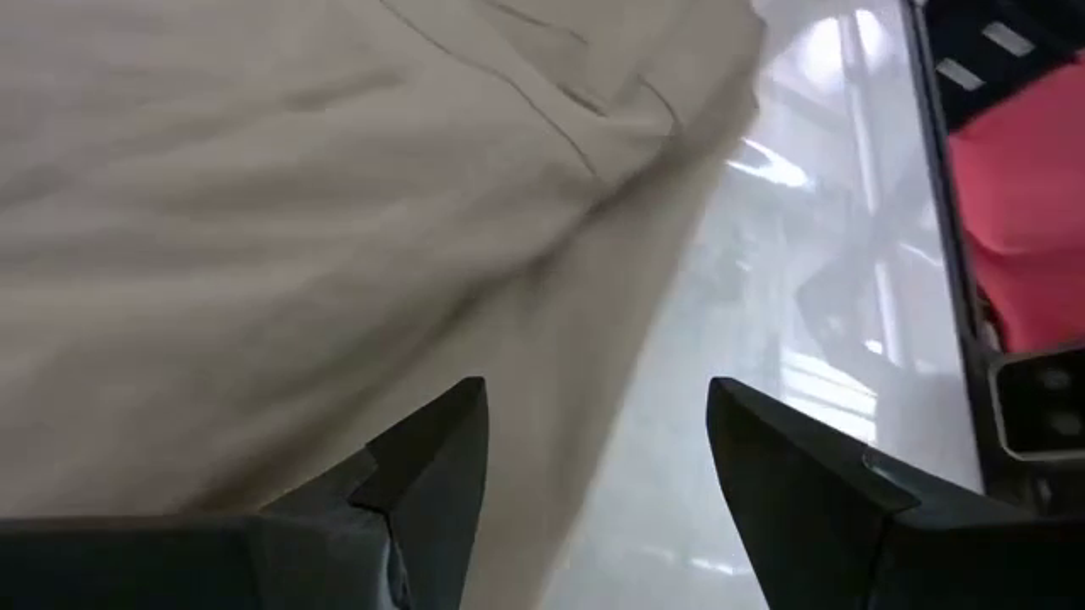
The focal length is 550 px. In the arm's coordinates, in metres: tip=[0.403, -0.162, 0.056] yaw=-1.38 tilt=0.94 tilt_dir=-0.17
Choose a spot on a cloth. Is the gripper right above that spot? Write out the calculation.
Cloth: pixel (329, 221)
Spot straight below the gripper: (507, 460)
Error right in the picture ≈ -0.056 m
Error up in the picture ≈ 0.061 m
Picture right, in the arm's axes = (cos(yaw), sin(yaw)) = (cos(-1.38), sin(-1.38)) = (0.190, -0.982)
Picture up, in the arm's axes = (-sin(yaw), cos(yaw)) = (0.982, 0.190)
Move = error right · picture right + error up · picture up = -0.056 · (0.190, -0.982) + 0.061 · (0.982, 0.190) = (0.049, 0.067) m
Goal = tip + move = (0.403, -0.162) + (0.049, 0.067) = (0.452, -0.095) m
Length of the move = √(0.049² + 0.067²) = 0.083 m
Lined up (within 0.02 m)? 0.083 ≥ 0.02, so no
